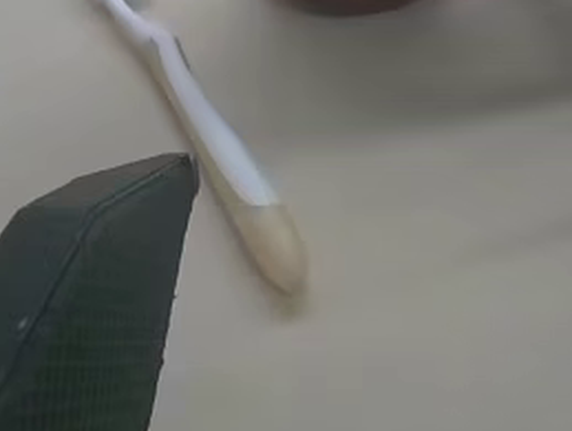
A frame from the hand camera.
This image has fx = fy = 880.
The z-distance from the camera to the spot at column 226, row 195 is 24.3 cm.
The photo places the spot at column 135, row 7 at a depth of 32.4 cm.
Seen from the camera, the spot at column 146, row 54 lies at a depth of 29.7 cm.
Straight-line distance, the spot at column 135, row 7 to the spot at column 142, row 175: 24.6 cm.
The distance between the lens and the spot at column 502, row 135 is 26.3 cm.
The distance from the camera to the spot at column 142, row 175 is 9.2 cm.
